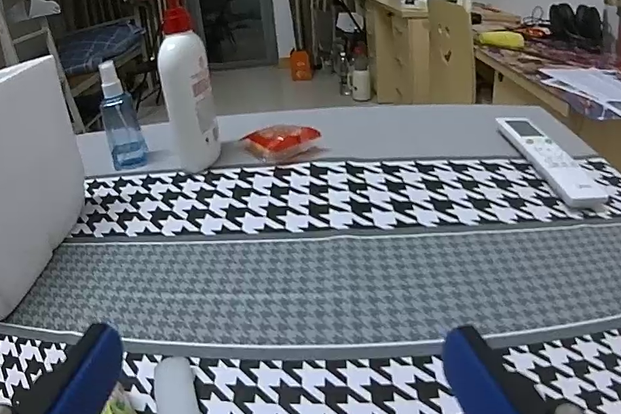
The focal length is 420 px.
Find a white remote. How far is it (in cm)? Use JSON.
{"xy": [550, 161], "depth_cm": 34.5}
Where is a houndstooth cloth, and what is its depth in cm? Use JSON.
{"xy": [349, 225], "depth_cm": 33.0}
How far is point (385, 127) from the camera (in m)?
0.49
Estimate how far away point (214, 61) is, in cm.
395.3
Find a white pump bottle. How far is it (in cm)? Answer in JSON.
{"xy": [186, 96], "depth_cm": 39.3}
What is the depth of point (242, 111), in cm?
282.5
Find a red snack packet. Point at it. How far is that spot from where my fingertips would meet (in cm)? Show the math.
Where the fingertips would meet: pixel (285, 326), depth ~ 12.9 cm
Red snack packet: pixel (281, 142), depth ~ 42.4 cm
Forward = object depth - fingertip depth = 42.4 - 12.9 = 29.5 cm
Right of the fingertips ~ -0.1 cm
Down from the fingertips ~ -10.8 cm
Straight-line distance = sqrt(forward**2 + right**2 + down**2) = sqrt(29.5**2 + (-0.1)**2 + (-10.8)**2) = 31.4 cm
